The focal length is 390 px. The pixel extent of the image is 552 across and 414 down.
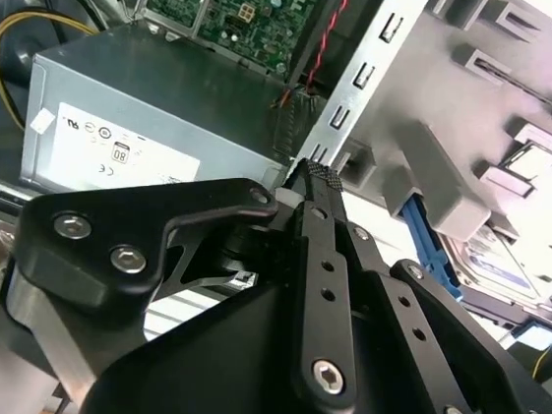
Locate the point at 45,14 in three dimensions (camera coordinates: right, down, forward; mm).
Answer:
(-169, -142, 289)

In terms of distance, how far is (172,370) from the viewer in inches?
2.37

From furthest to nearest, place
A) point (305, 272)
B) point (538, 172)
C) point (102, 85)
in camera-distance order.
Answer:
point (538, 172) > point (102, 85) > point (305, 272)

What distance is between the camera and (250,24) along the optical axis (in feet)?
1.005

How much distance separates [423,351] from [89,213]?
7.2 centimetres

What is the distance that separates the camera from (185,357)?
6.3cm

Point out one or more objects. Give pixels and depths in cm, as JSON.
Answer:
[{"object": "power supply", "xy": [142, 101], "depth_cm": 20.4}, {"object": "blue-framed disk", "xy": [497, 260], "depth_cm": 31.2}, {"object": "fixture", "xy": [487, 101], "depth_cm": 33.6}]

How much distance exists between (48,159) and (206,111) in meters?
0.093

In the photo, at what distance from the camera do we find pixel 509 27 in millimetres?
283

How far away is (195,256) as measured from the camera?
0.107 meters

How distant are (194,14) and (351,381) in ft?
1.018

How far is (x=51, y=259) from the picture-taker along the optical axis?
0.220 ft

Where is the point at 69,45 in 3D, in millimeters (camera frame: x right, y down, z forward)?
(-114, -89, 217)

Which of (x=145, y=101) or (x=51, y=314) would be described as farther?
(x=145, y=101)

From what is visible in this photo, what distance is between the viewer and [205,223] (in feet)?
0.314

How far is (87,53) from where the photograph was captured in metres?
0.219

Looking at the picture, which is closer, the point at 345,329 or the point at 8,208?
the point at 345,329

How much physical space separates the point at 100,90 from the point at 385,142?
0.828 ft
